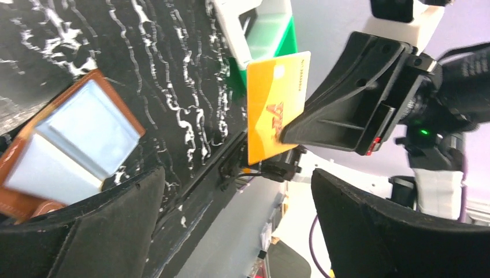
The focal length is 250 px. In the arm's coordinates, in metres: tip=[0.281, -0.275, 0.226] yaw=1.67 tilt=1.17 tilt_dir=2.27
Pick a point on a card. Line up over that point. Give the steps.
Card: at (276, 75)
Going straight down, the gripper lands at: (54, 129)
Error right in the picture ~ 0.054 m
Error up in the picture ~ 0.053 m
Picture right, in the arm's axes = (cos(yaw), sin(yaw)) = (cos(1.67), sin(1.67)) = (-0.099, 0.995)
Picture up, in the arm's axes = (-sin(yaw), cos(yaw)) = (-0.995, -0.099)
Move = error right * picture right + error up * picture up = 0.054 * (-0.099, 0.995) + 0.053 * (-0.995, -0.099) = (-0.058, 0.048) m
Goal = tip + move = (0.281, -0.275) + (-0.058, 0.048) = (0.223, -0.227) m
Length of the move = sqrt((-0.058)**2 + 0.048**2) = 0.075 m
Already lined up (within 0.02 m)? 0.075 >= 0.02, so no
